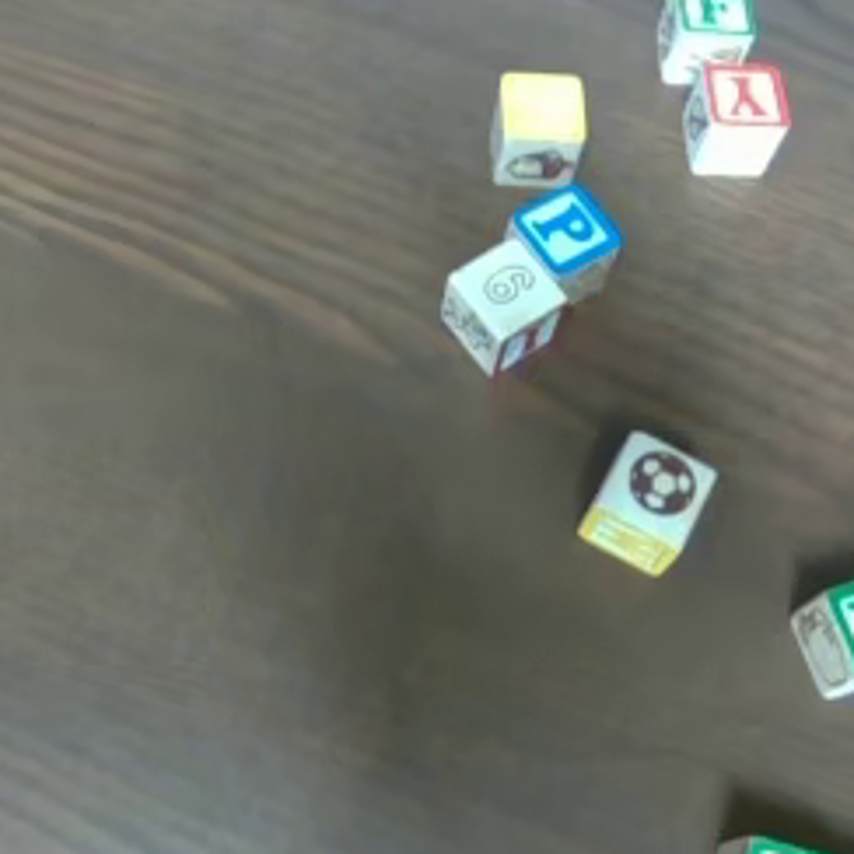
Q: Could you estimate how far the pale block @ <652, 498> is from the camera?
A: About 35.4 cm
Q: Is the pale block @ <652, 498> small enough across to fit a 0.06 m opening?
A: Yes
